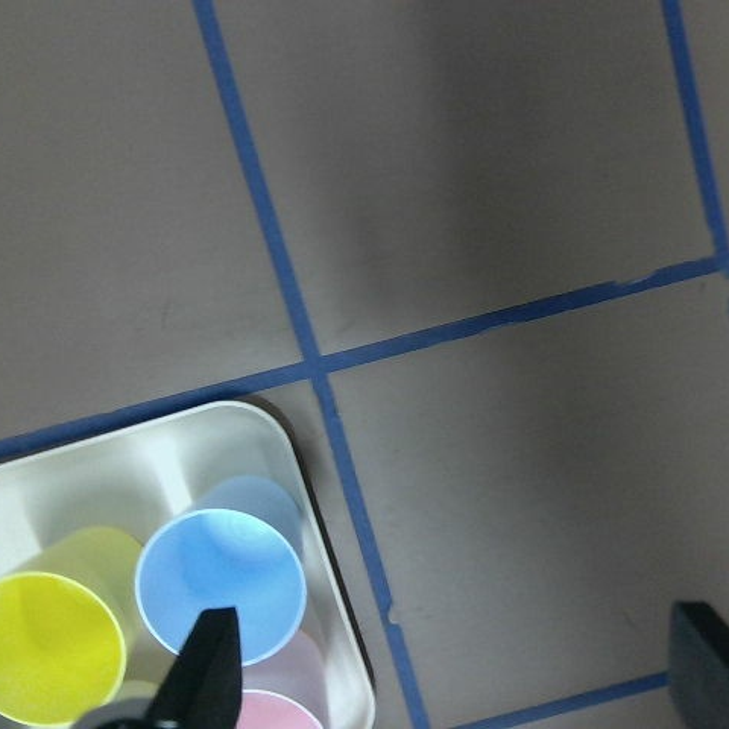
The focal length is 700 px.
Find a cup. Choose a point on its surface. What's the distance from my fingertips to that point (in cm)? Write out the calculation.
Where the fingertips would meet: pixel (450, 619), depth: about 16.0 cm
Cup: pixel (46, 634), depth: about 35.2 cm
Ahead = object depth - fingertip depth = 35.2 - 16.0 = 19.2 cm
Right of the fingertips: about -18.9 cm
Down from the fingertips: about 7.8 cm
Distance = sqrt(ahead^2 + right^2 + down^2) = sqrt(19.2^2 + (-18.9)^2 + 7.8^2) = 28.0 cm
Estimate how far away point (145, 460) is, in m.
0.373
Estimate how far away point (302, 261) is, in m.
0.366
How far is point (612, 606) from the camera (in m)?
0.398
